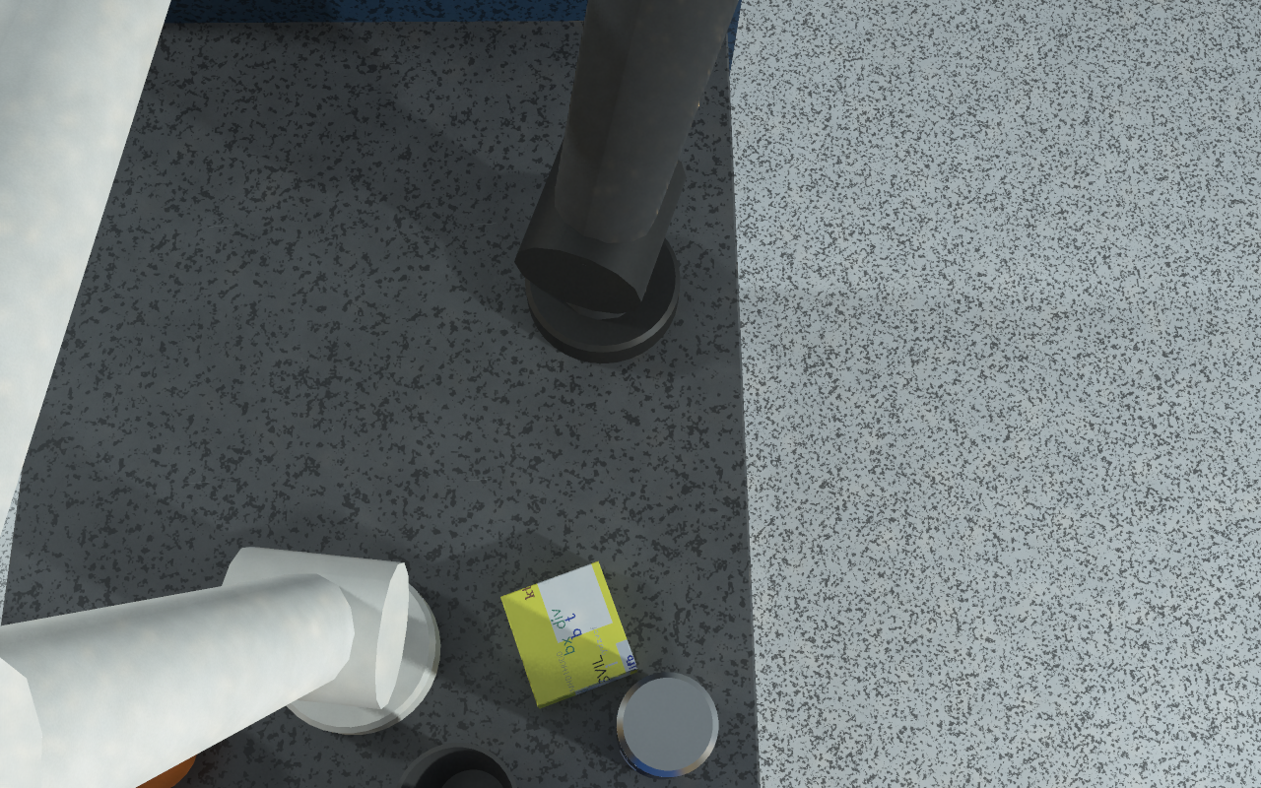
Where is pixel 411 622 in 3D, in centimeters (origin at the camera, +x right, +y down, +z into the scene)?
(-15.9, 16.5, 91.2)

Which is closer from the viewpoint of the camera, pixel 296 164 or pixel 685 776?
pixel 685 776

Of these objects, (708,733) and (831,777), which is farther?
(831,777)

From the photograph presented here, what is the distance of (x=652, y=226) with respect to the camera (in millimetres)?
868

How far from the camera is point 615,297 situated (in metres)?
0.89

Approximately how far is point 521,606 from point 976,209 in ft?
3.64

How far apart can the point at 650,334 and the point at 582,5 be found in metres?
0.31

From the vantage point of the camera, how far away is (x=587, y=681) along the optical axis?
90.8cm

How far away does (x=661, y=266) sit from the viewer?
99.9 centimetres

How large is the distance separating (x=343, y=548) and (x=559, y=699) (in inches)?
8.01

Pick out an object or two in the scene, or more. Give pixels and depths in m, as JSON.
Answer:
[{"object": "box", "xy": [568, 634], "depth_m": 0.918}]

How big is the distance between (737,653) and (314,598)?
1.183ft

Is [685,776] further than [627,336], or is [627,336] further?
[627,336]

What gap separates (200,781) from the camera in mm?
910

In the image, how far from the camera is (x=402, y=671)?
90.1 cm

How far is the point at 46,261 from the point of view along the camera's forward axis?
40.0cm

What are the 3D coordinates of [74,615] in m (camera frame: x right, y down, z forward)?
(-0.206, 0.082, 0.467)

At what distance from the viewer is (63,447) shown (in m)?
0.98
